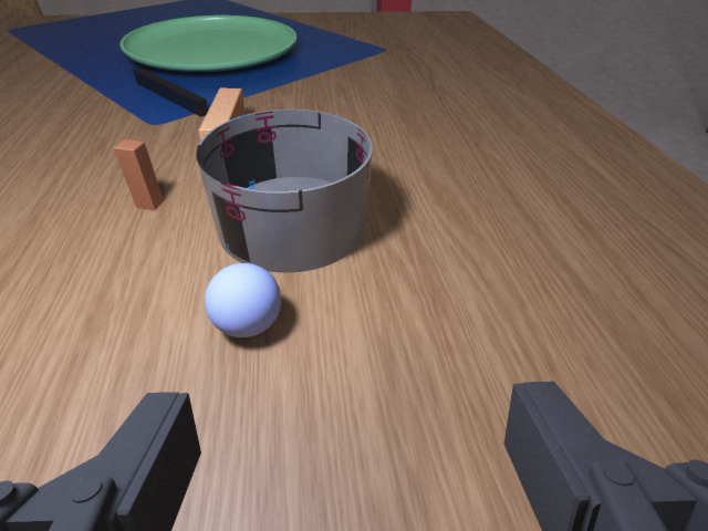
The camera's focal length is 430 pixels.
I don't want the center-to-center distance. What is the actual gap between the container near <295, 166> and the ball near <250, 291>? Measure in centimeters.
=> 2 cm
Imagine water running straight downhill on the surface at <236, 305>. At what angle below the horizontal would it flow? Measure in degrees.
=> 51°
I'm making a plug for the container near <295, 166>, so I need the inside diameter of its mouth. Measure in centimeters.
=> 11 cm
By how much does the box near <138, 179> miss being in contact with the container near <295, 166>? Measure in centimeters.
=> 5 cm
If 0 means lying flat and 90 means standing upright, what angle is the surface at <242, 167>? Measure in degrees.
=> 89°
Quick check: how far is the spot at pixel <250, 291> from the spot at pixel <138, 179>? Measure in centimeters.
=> 15 cm
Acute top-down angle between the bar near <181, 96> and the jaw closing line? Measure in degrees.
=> 43°
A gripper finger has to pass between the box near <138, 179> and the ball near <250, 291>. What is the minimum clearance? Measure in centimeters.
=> 12 cm
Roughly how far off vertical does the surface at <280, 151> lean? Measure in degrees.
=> 1°
